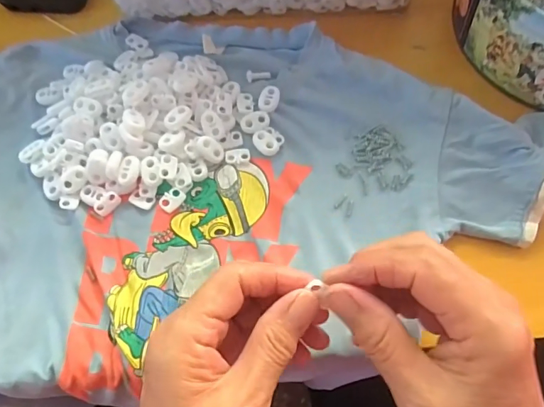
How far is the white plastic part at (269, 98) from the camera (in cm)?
33.7
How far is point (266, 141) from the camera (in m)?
0.32
